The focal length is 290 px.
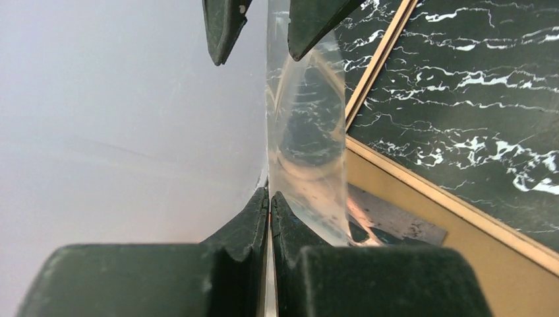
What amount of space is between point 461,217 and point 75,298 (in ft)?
1.560

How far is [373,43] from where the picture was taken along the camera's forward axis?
1.930 feet

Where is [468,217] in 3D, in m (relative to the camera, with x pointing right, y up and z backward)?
(0.268, -0.078, -0.390)

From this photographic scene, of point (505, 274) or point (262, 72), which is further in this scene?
point (262, 72)

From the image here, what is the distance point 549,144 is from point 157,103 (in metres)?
0.631

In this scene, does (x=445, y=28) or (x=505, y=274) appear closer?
(x=505, y=274)

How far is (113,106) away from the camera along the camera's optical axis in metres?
0.533

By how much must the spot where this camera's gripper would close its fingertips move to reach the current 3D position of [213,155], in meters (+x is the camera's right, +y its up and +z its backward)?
(-0.144, 0.031, -0.534)

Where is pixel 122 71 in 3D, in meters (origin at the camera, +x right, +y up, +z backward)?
(-0.282, 0.166, -0.525)

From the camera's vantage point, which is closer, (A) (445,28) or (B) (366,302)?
(B) (366,302)

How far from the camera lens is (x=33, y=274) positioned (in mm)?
532

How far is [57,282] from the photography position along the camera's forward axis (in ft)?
0.102

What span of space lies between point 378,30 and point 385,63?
8.4cm

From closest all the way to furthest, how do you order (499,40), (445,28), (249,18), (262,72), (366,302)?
1. (366,302)
2. (499,40)
3. (445,28)
4. (249,18)
5. (262,72)

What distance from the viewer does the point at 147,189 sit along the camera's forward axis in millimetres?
613

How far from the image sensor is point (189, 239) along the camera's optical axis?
0.710 metres

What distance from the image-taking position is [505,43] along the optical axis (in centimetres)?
40.9

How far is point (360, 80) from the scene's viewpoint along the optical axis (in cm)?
59.4

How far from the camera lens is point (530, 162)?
36.3 cm

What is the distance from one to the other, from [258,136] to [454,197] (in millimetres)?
463

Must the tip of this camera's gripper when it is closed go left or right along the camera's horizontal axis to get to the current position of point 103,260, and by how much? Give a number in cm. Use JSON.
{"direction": "left", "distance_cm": 1.7}

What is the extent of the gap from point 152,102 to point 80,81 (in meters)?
0.125

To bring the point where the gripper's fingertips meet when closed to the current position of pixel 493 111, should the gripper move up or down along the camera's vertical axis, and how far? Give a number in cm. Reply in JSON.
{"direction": "up", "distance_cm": 8.8}

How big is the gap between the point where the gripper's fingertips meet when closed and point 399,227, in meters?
0.390

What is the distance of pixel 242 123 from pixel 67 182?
38.1 cm

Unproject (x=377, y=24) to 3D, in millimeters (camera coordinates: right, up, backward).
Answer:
(215, 286, -590)

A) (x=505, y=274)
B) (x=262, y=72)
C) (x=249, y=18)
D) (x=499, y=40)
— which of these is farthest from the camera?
(x=262, y=72)
